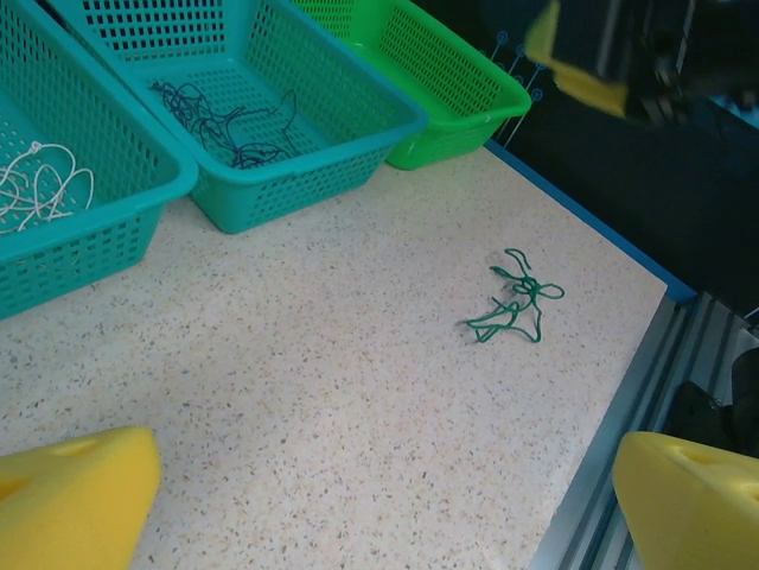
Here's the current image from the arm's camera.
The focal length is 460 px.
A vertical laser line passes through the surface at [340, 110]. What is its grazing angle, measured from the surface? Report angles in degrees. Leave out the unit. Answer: 10
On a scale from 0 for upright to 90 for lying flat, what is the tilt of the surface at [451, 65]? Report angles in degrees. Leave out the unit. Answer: 10
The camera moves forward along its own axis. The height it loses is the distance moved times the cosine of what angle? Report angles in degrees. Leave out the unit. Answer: 44
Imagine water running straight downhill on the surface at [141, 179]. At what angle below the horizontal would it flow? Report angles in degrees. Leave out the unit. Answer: 76
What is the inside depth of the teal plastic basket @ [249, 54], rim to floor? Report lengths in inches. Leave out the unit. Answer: 4
